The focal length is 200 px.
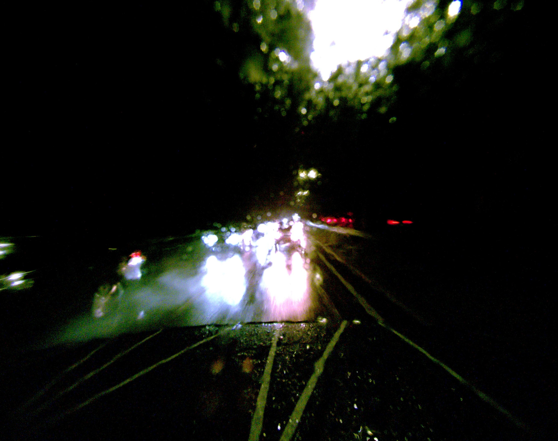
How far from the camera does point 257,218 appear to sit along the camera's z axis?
257 ft

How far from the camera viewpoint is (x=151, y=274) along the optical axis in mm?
3219

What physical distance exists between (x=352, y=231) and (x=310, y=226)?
2039cm

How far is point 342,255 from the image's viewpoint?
7948 mm

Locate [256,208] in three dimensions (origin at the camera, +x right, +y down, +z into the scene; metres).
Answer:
(-7.04, -4.27, 57.70)

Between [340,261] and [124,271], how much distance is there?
610 centimetres

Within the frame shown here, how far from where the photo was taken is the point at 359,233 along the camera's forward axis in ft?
33.6

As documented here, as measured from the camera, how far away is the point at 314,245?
1185 cm

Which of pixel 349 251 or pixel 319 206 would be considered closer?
pixel 349 251

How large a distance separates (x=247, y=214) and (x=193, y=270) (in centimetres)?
5601

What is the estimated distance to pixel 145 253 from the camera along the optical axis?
3.31 meters

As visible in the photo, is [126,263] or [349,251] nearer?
[126,263]

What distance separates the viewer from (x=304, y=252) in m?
9.68

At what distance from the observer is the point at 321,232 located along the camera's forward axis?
19094mm

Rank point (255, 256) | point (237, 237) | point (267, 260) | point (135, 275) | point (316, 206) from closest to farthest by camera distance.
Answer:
1. point (135, 275)
2. point (267, 260)
3. point (255, 256)
4. point (237, 237)
5. point (316, 206)

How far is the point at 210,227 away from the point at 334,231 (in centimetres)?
2188

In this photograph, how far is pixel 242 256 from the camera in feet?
30.8

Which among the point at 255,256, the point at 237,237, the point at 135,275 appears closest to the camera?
the point at 135,275

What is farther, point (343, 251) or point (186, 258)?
point (186, 258)

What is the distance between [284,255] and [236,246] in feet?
8.94

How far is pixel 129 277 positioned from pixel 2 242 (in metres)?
14.9

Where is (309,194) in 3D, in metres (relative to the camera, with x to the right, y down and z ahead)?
(5.74, -5.47, 38.88)

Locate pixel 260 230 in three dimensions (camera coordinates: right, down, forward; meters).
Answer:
(-2.12, 0.90, 21.63)
